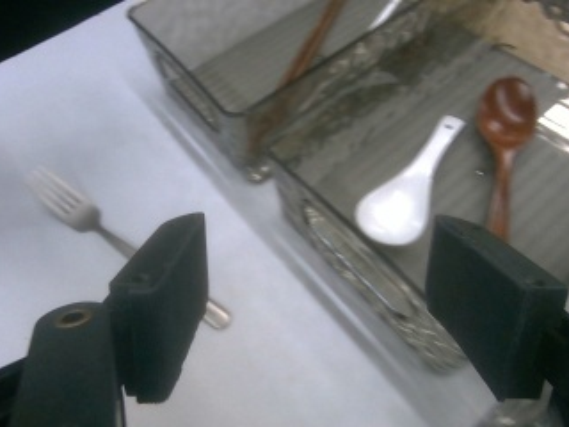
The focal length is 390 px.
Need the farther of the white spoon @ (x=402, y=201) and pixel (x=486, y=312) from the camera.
the white spoon @ (x=402, y=201)
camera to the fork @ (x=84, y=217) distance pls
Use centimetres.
29.4 cm
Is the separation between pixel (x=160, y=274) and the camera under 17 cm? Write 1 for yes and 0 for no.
1
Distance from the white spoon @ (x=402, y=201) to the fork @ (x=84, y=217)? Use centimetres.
23.5 cm
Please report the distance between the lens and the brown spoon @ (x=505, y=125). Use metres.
0.276 m
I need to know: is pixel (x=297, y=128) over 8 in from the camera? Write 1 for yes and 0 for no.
1
